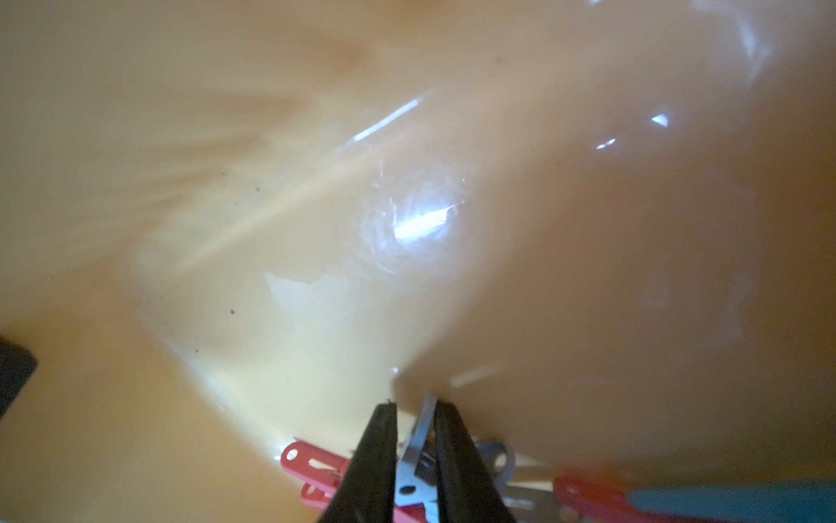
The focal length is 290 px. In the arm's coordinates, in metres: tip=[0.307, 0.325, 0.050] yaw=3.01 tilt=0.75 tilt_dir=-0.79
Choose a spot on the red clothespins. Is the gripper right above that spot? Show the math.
Red clothespins: at (312, 456)
Where the gripper would land: (416, 423)
Gap right in the picture ≈ -0.056 m
Gap up in the picture ≈ -0.035 m
Picture right, in the arm's axes = (cos(yaw), sin(yaw)) = (cos(3.01), sin(3.01)) = (-0.991, 0.131)
Picture up, in the arm's axes = (-sin(yaw), cos(yaw)) = (-0.131, -0.991)
Move = gap right * picture right + gap up * picture up = -0.056 * (-0.991, 0.131) + (-0.035) * (-0.131, -0.991) = (0.060, 0.027) m
Goal = tip + move = (0.307, 0.325) + (0.060, 0.027) = (0.367, 0.352) m
Length of the move = sqrt(0.060^2 + 0.027^2) = 0.066 m
Lined up (within 0.02 m)? 0.066 >= 0.02, so no
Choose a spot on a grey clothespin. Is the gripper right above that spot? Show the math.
Grey clothespin: at (418, 448)
Where the gripper would land: (416, 423)
Gap right in the picture ≈ 0.003 m
Gap up in the picture ≈ -0.006 m
Picture right, in the arm's axes = (cos(yaw), sin(yaw)) = (cos(3.01), sin(3.01)) = (-0.991, 0.131)
Picture up, in the arm's axes = (-sin(yaw), cos(yaw)) = (-0.131, -0.991)
Move = gap right * picture right + gap up * picture up = 0.003 * (-0.991, 0.131) + (-0.006) * (-0.131, -0.991) = (-0.002, 0.006) m
Goal = tip + move = (0.307, 0.325) + (-0.002, 0.006) = (0.305, 0.331) m
Length of the move = sqrt((-0.002)^2 + 0.006^2) = 0.006 m
Lined up (within 0.02 m)? 0.006 < 0.02, so yes
